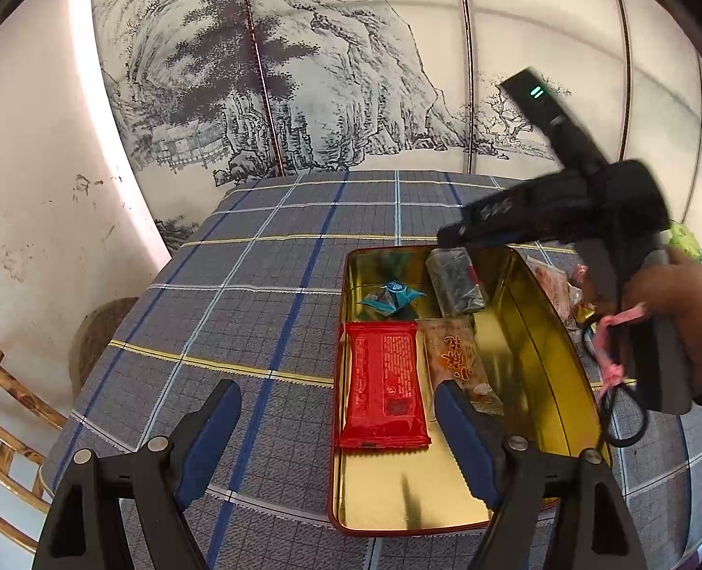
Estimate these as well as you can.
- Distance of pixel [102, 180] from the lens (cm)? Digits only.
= 63.5
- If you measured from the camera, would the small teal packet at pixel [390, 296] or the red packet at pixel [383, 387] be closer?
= red packet
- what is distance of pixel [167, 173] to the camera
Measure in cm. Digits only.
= 70.7
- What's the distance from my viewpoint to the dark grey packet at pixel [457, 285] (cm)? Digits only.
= 25.1
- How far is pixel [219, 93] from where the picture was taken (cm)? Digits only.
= 56.6
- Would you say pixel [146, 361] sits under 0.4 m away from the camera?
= Yes
